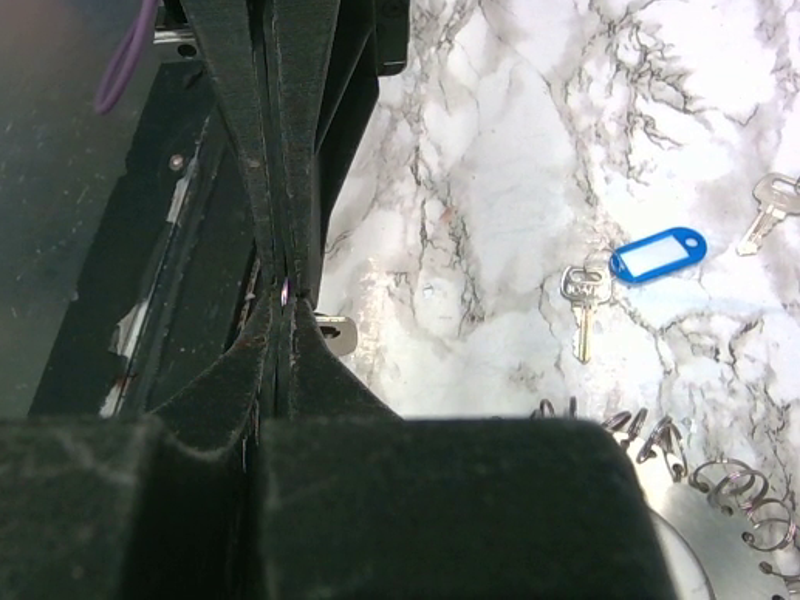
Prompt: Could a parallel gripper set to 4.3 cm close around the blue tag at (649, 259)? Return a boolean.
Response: true

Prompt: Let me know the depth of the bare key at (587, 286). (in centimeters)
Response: 32.1

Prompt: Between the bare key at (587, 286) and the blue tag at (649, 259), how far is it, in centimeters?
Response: 3.4

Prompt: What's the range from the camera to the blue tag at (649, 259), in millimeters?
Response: 317

